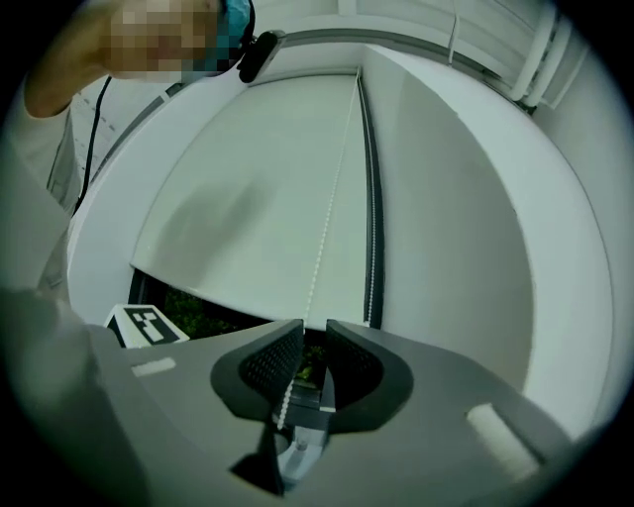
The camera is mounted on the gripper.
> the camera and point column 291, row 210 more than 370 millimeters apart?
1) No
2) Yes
1) No
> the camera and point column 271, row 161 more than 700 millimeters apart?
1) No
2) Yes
1) No
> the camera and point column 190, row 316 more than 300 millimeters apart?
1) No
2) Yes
2) Yes
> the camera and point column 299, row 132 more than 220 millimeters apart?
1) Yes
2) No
1) Yes
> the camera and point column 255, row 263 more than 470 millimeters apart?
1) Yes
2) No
2) No
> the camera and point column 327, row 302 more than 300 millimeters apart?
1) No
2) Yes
1) No
